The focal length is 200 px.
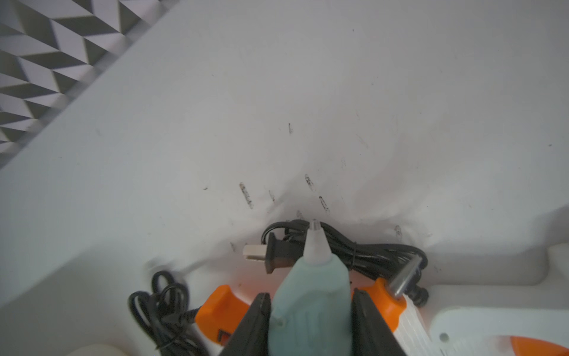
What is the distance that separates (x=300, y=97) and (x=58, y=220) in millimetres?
264

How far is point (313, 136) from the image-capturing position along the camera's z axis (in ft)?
0.467

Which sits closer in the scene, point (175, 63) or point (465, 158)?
point (465, 158)

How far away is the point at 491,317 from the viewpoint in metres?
0.109

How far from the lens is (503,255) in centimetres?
11.8

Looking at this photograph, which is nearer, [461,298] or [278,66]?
[461,298]

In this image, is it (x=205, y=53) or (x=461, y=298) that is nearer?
(x=461, y=298)

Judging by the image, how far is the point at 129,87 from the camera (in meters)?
0.178

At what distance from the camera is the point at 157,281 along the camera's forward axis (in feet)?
0.570

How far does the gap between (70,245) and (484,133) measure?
354 mm

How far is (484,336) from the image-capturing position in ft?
0.382

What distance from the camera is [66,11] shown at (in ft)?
0.508

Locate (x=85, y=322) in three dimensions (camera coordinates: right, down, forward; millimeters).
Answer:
(-199, 129, 196)

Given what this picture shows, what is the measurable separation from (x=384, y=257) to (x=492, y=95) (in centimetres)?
11.0

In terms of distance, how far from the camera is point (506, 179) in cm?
11.7

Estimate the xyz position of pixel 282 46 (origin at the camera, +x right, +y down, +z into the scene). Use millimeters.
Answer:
(-4, -91, 145)

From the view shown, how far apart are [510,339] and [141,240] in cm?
27.1
